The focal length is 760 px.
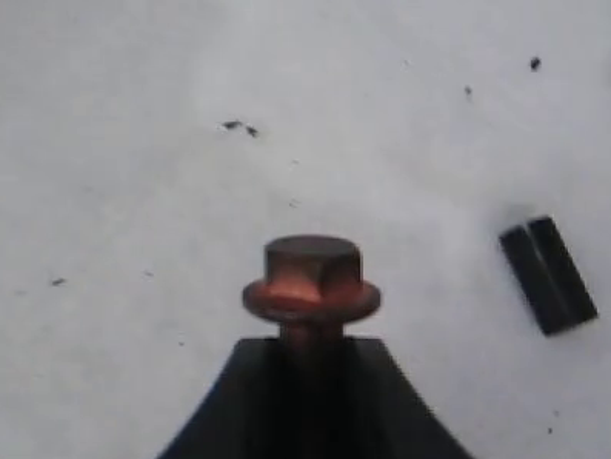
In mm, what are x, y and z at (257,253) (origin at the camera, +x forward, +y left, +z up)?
(256, 16, -8)

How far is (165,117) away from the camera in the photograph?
0.861ft

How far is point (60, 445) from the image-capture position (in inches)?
9.43

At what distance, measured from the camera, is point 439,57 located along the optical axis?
0.275 metres

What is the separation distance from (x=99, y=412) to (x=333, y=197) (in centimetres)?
10.2

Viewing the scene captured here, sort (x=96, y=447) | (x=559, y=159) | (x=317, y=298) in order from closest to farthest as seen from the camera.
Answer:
(x=317, y=298) → (x=96, y=447) → (x=559, y=159)

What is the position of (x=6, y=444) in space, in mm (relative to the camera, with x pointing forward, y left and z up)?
(238, 91, -65)

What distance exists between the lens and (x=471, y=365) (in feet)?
0.836

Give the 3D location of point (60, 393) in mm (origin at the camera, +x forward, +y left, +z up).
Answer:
(242, 77, -51)

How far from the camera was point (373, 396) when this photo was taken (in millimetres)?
97

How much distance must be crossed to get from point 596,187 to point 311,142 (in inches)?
4.03

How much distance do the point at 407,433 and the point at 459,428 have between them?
0.171 m

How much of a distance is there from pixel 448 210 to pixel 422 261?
2.1cm

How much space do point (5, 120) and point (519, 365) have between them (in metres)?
0.191

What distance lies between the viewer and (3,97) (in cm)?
25.9

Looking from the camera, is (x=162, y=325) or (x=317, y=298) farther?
(x=162, y=325)

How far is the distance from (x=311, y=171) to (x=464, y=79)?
0.218 ft

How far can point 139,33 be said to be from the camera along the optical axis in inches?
10.53

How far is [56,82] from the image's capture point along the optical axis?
0.262 meters

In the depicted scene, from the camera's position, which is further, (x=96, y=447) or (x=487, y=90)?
(x=487, y=90)

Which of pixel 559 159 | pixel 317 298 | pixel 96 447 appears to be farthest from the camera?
pixel 559 159

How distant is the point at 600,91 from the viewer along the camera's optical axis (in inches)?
10.94

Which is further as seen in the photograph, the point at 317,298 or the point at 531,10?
the point at 531,10
